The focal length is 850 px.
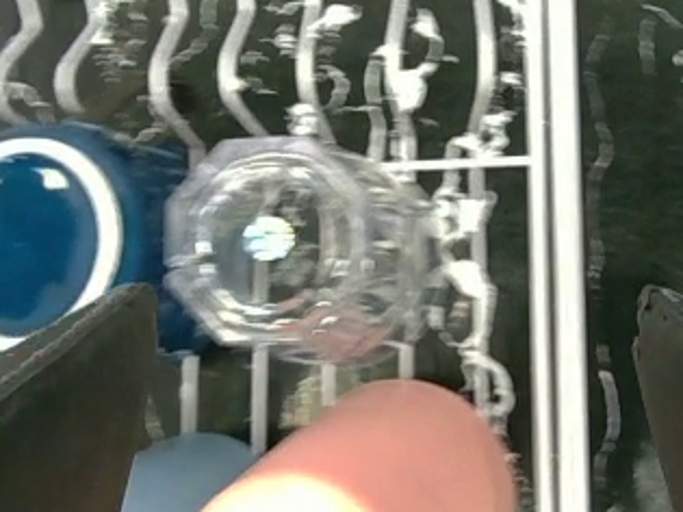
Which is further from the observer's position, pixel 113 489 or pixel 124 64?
pixel 124 64

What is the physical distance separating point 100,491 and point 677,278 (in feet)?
0.85

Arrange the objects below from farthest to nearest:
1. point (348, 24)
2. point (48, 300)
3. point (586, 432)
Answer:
point (348, 24), point (586, 432), point (48, 300)

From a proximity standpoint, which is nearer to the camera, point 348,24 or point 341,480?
point 341,480

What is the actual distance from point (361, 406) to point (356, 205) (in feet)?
0.23

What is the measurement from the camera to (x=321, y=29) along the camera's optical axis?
0.38 metres

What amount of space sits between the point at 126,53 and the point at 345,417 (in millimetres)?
229

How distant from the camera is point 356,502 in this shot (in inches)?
8.01

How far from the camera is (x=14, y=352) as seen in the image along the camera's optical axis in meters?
0.12

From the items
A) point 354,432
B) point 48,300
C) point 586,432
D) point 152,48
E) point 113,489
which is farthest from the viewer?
point 152,48

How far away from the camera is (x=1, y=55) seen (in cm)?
42.9

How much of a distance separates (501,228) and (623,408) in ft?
0.28

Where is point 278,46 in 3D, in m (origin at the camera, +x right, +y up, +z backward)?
(-0.029, 0.096, -0.386)

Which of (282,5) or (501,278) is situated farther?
(282,5)

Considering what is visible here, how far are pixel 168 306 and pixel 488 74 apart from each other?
16.5cm

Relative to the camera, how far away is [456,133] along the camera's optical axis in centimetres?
35.7

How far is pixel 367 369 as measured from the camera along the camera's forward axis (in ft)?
1.17

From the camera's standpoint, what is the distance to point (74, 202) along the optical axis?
0.28 m

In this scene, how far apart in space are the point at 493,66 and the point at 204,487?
0.20 metres

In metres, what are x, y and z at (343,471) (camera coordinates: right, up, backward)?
(0.001, -0.053, -0.214)

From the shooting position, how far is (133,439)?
0.473ft

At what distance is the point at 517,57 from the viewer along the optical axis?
0.35 meters

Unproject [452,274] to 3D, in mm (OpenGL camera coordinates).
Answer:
(46, -7, -351)
